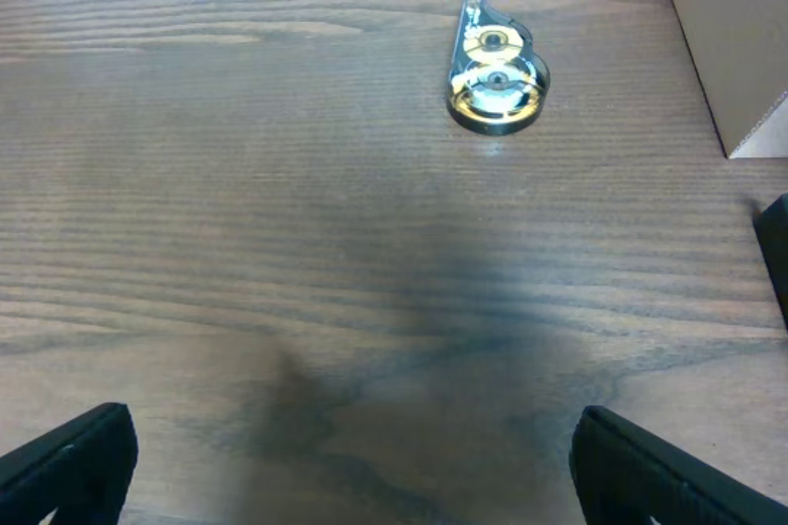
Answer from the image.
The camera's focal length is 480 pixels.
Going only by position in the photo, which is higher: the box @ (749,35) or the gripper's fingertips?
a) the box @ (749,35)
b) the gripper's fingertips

a) the box @ (749,35)

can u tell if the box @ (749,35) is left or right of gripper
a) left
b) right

b) right

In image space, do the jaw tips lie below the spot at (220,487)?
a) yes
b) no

b) no

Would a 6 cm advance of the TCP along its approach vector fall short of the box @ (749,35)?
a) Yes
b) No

a) Yes

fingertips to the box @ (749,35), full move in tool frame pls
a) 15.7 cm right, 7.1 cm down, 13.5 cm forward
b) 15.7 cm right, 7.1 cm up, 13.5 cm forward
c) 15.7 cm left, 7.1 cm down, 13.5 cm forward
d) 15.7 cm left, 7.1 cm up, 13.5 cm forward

b) 15.7 cm right, 7.1 cm up, 13.5 cm forward

